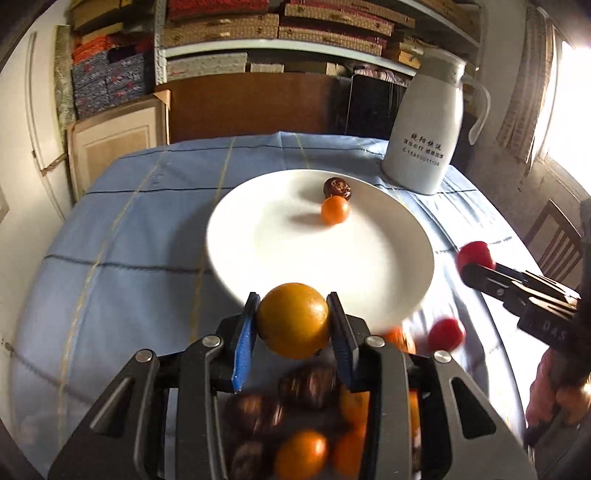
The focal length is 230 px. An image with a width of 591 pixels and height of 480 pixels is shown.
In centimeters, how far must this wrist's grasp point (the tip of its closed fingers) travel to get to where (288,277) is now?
9.6

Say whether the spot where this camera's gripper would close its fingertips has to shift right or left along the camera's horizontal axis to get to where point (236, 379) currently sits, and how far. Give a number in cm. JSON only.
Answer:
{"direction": "left", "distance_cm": 1.8}

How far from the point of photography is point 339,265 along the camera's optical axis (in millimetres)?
243

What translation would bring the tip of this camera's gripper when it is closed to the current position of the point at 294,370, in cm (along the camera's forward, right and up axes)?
(1.9, 0.2, -6.0)

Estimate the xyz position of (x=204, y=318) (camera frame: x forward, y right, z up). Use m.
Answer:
(0.190, -0.081, -0.069)

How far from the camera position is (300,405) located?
13.2 centimetres

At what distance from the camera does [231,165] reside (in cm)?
39.9

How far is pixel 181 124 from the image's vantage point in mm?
890

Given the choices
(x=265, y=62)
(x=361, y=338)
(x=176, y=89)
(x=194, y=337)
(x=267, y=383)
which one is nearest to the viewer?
(x=361, y=338)

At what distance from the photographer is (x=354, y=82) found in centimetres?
84.3

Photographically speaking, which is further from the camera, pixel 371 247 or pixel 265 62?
pixel 265 62

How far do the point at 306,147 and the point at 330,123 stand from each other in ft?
2.29

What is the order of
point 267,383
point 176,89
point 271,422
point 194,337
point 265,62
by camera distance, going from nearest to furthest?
point 271,422 < point 267,383 < point 194,337 < point 176,89 < point 265,62

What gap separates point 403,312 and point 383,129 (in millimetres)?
1128

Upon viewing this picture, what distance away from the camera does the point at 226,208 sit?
0.837 feet

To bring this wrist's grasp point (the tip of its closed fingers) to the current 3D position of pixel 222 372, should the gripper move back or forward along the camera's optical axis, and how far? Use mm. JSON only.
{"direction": "back", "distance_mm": 68}

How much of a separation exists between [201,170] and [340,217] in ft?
0.89

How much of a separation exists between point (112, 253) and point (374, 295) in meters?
0.32

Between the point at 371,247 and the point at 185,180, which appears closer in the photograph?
the point at 371,247

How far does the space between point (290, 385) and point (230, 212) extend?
0.20m

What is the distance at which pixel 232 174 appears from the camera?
375 millimetres

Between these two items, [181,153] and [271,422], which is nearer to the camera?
[271,422]

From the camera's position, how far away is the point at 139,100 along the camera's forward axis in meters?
0.73

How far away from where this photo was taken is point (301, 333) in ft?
0.29

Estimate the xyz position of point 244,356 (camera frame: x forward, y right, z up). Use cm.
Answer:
(7.5, -1.7, -4.2)

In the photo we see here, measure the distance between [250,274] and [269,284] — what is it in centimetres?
2.1

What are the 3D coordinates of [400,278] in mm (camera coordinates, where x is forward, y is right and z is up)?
(229, 119, -39)
